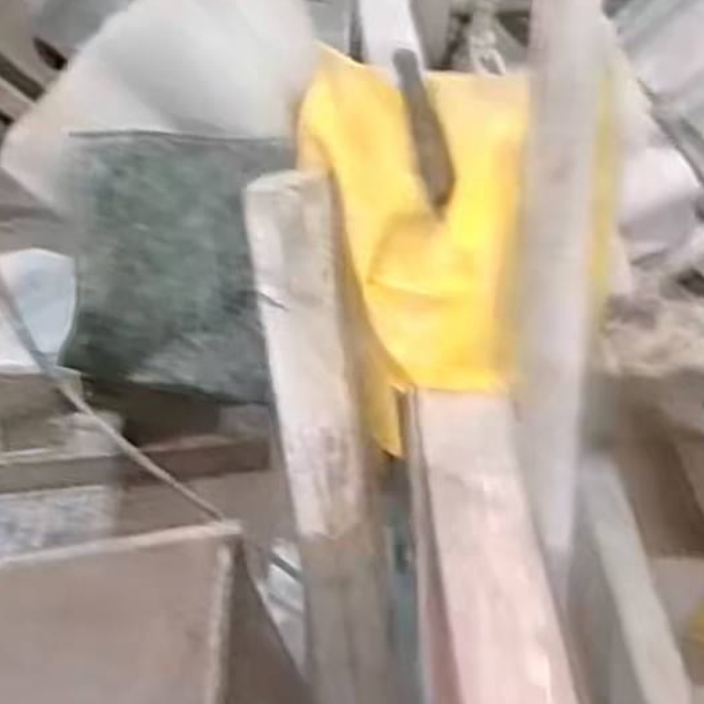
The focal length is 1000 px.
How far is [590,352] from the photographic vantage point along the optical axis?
0.97m

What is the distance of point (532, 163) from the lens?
0.89 metres

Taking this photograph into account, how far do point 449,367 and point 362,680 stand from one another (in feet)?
1.20

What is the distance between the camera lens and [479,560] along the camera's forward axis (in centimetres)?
72.8

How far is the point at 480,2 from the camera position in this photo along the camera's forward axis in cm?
187.3

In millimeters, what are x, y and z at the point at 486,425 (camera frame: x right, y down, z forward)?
(116, 63, 869)

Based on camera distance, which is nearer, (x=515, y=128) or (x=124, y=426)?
(x=515, y=128)

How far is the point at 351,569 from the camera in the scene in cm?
99.9

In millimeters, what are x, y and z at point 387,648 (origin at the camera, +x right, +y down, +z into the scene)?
(37, 305, 1046)

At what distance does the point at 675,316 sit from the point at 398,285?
0.29 meters

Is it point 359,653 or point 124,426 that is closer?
point 359,653

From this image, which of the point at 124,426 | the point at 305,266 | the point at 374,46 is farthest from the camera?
the point at 124,426

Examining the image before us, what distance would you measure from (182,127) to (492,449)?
37.9cm

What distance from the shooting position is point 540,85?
0.87 metres

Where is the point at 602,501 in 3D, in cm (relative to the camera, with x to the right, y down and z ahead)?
(27.5, 16.4, 111.1)

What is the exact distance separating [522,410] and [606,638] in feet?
0.99

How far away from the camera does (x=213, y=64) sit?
843 mm

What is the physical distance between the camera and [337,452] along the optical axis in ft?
3.09

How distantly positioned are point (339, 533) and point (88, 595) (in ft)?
0.83

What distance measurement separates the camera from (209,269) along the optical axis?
0.89m

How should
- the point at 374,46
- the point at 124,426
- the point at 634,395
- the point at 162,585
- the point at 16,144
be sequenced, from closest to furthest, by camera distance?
1. the point at 16,144
2. the point at 162,585
3. the point at 374,46
4. the point at 124,426
5. the point at 634,395

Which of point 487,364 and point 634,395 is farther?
point 634,395

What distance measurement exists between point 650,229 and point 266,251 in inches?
14.26
